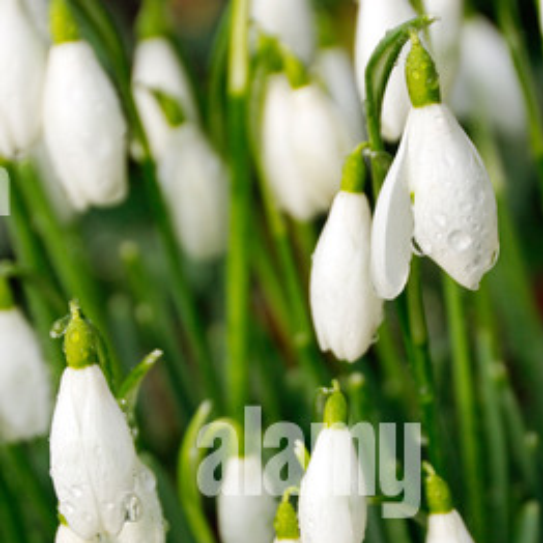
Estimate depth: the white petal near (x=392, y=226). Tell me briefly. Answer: The white petal near (x=392, y=226) sits about 25.8 cm away.
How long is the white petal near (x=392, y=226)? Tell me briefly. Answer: 2.1 cm or so.
